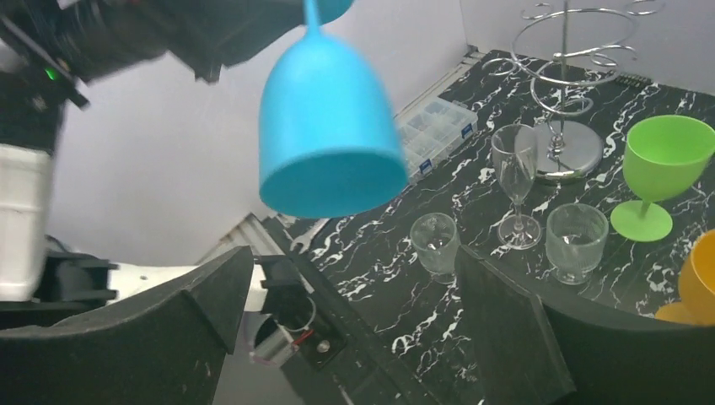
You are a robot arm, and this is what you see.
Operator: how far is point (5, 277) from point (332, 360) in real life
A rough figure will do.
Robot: Approx. 42 cm
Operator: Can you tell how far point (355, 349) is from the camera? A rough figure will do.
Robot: Approx. 58 cm
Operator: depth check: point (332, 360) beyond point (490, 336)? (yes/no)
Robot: Yes
